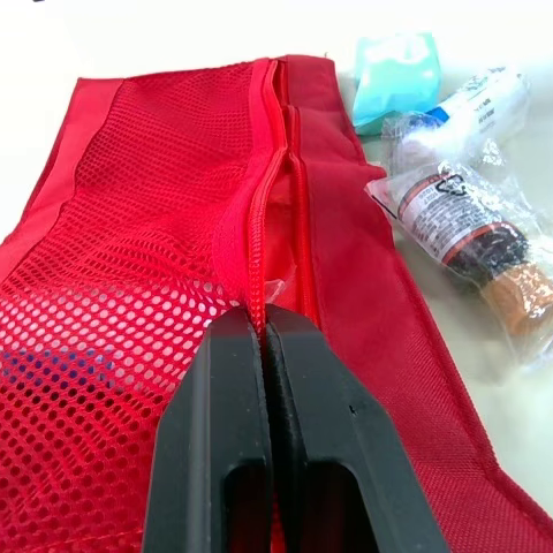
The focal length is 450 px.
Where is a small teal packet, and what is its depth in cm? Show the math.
Position in the image: (399, 69)
Endpoints: (357, 83), (440, 83)
Size in the image = 440 - 357 = 83 px
Real size ≈ 4.0 cm
Depth = focal length · real size / size in the image = 450 · 4.0 / 83 = 21.7 cm
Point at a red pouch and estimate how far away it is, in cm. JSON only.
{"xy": [191, 189], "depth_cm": 18.2}
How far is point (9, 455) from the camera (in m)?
0.107
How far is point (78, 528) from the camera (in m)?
0.093
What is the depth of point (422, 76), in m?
0.226
